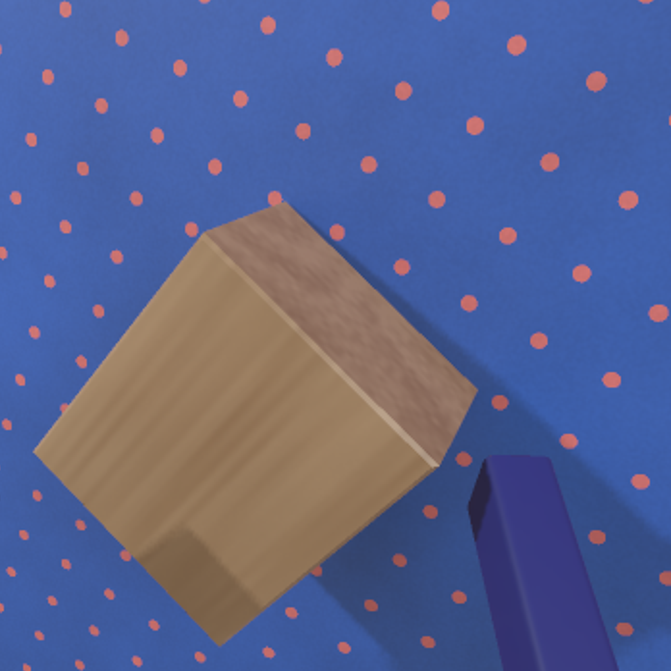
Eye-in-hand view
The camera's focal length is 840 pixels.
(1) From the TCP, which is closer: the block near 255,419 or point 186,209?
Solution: the block near 255,419
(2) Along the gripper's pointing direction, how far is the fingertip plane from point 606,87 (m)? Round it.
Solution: 0.04 metres
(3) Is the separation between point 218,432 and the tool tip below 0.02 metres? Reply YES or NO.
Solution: YES
